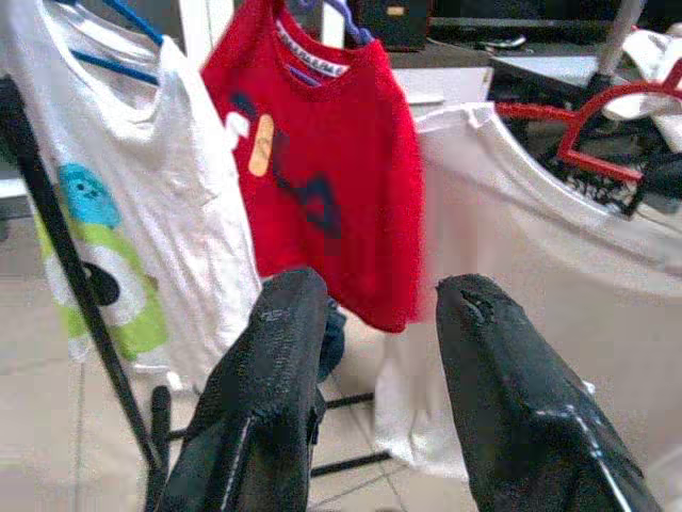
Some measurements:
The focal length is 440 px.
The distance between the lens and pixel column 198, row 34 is one hundred four centimetres.
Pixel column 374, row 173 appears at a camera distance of forty-three centimetres.
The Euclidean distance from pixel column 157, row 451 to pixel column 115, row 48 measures seventy-four centimetres.
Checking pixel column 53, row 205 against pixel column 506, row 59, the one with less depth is pixel column 53, row 205.
